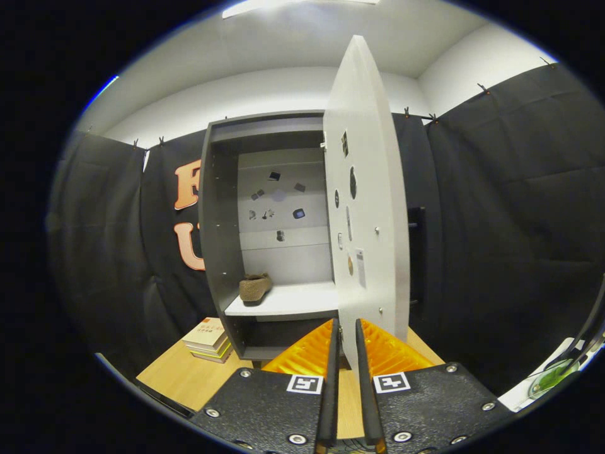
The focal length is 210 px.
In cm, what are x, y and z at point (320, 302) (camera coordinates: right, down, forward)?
(4.2, 23.4, 52.2)

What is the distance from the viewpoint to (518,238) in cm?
51.4

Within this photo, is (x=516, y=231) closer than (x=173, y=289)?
Yes

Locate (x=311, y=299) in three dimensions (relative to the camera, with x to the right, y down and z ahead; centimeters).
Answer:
(1.8, 23.8, 56.5)

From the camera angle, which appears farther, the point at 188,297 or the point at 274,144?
the point at 188,297

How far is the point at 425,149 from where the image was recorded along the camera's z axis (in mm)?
929

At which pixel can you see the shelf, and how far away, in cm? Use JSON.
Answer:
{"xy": [287, 302], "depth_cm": 54.9}

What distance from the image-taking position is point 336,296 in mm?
562

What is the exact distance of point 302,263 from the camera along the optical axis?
0.77 meters

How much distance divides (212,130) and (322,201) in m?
0.50

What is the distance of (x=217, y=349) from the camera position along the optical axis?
1.942 feet

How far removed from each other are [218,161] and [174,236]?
0.67 metres

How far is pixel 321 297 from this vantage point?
564mm

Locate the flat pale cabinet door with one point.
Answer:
(369, 208)

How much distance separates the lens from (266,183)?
2.614ft

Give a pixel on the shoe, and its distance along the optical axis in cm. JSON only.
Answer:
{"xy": [254, 287], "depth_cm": 54.2}

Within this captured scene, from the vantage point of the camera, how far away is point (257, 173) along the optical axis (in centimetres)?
79.7

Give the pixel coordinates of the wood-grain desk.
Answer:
[186,378]

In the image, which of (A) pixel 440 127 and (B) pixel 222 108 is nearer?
(A) pixel 440 127

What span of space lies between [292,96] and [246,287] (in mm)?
1340

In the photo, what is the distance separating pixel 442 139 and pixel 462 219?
0.55 meters
